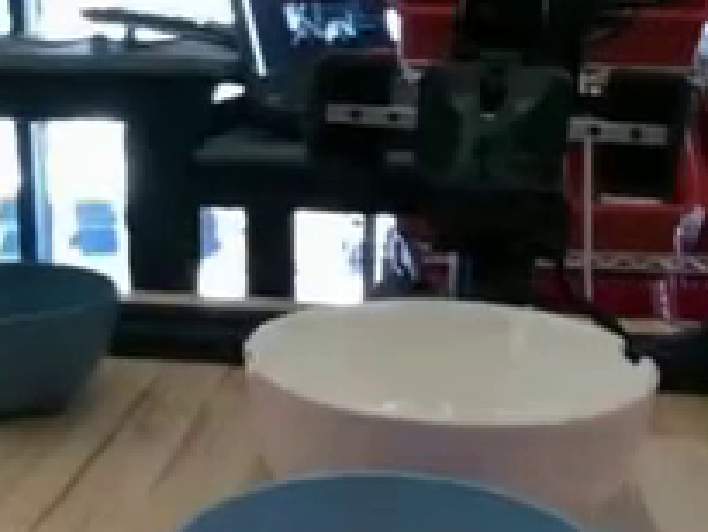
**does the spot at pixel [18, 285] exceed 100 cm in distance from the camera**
no

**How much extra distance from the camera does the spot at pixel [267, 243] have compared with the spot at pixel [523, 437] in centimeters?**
70.9 cm

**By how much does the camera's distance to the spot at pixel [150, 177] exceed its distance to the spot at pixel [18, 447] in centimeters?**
51.8 cm

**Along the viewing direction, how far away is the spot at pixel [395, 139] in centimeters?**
62.0 cm

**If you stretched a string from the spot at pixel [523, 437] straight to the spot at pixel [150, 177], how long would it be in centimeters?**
76.7 cm

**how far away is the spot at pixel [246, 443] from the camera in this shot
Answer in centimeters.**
63.9 cm

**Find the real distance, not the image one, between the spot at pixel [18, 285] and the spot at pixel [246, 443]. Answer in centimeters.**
20.2 cm

